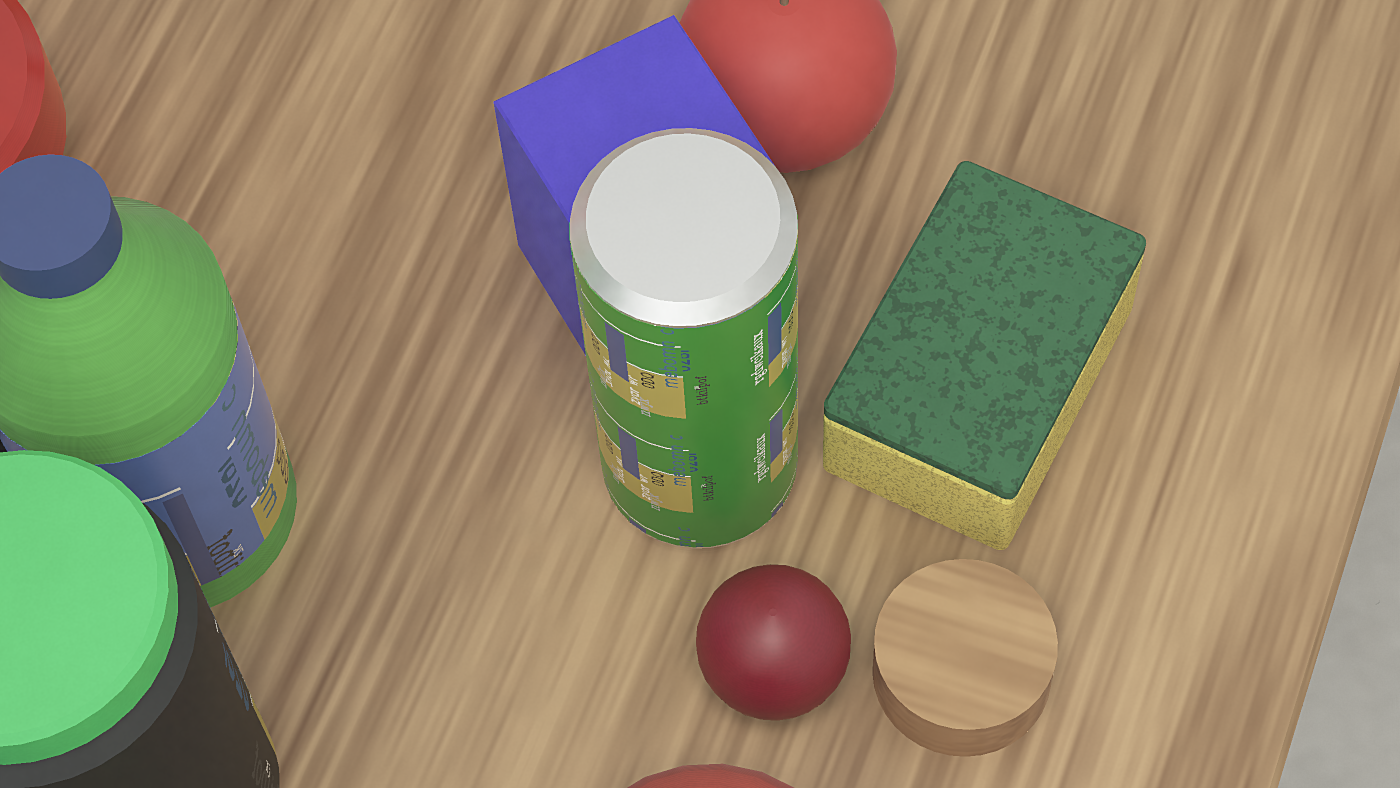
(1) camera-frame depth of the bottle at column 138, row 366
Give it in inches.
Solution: 26.4 in
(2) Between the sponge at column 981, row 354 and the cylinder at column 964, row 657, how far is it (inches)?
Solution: 3.1 in
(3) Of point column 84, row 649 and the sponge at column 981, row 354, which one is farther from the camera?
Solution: the sponge at column 981, row 354
